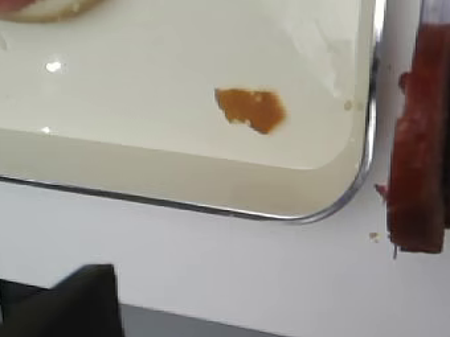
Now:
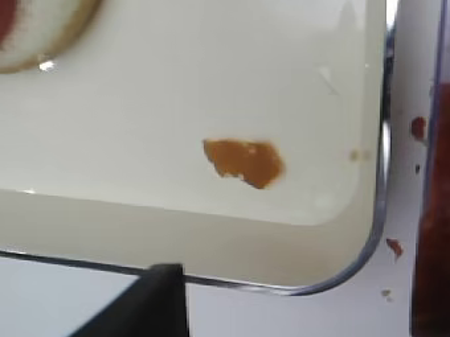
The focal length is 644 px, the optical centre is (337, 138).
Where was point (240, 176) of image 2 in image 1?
[246, 122]
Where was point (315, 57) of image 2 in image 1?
[316, 15]
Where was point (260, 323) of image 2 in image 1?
[258, 262]
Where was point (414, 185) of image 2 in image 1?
hidden
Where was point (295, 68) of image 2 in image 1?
[298, 24]
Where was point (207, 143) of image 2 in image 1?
[218, 91]
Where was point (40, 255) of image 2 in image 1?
[65, 185]
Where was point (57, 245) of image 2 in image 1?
[80, 177]
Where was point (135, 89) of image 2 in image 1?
[156, 41]
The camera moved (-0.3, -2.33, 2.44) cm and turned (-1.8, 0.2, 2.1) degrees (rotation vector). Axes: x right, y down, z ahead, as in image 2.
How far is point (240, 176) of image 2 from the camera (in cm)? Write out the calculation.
Same point in image 1: (246, 122)
Lens distortion: small
With the camera's turn undone = (246, 122) rotated by (1.8, -0.2, -2.1) degrees = (243, 105)
Parallax in y = 105 - 176 = -71 px
Pixels from centre = 105 - 138 = -33 px
Depth = (focal length * move down - pixels from centre * move ahead) / parallax = (644 * (-2.33) - (-33) * 2.44) / (-71) = (-1500.52 - (-80.52)) / (-71) = -1420 / (-71) = 20.0 cm
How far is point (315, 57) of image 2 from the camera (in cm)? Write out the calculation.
Same point in image 1: (316, 15)
Lens distortion: small
With the camera's turn undone = (316, 15) rotated by (1.8, -0.2, -2.1) degrees = (309, -5)
Parallax in y = -5 - 57 = -62 px
Pixels from centre = -5 - 138 = -143 px
Depth = (focal length * move down - pixels from centre * move ahead) / parallax = (644 * (-2.33) - (-143) * 2.44) / (-62) = (-1500.52 - (-348.92)) / (-62) = -1151.6 / (-62) = 18.6 cm
